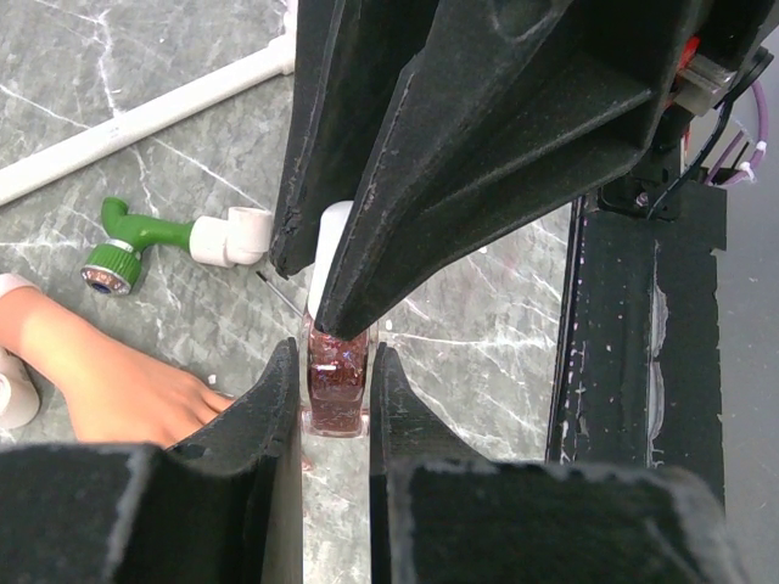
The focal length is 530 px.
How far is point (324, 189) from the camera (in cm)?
10.9
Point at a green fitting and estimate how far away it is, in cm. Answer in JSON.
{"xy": [110, 273], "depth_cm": 39.5}
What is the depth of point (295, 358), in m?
0.126
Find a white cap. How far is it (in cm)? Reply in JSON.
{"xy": [336, 215], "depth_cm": 11.1}
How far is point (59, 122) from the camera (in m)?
0.497
